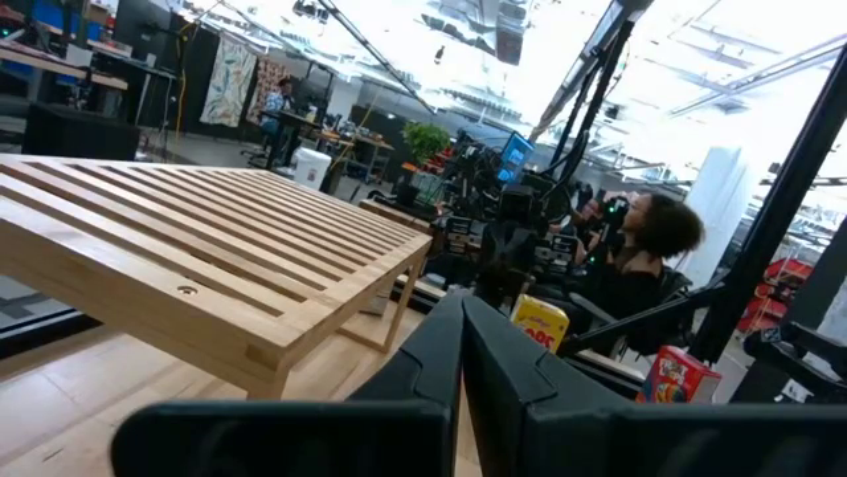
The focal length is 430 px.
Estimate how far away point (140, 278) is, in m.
0.186
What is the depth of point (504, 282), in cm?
74.8
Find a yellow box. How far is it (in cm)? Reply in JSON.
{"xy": [539, 318], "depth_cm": 60.8}
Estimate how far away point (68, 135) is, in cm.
252.2
